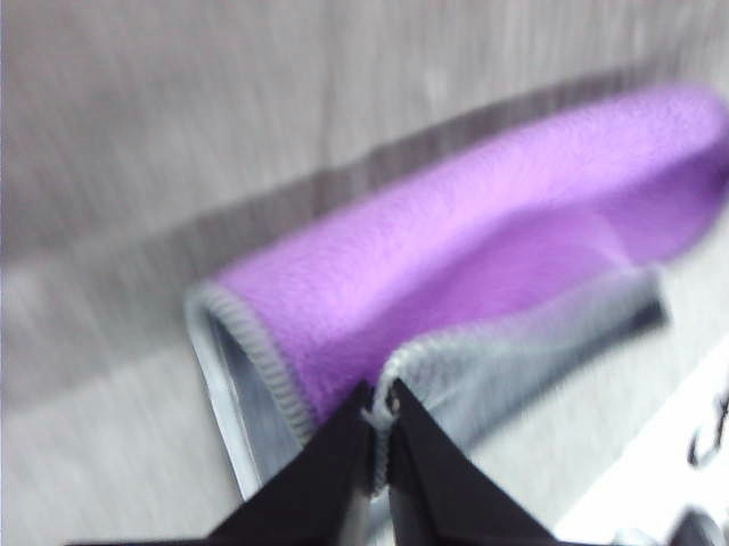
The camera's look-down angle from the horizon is 48°.
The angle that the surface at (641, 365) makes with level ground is 0°.
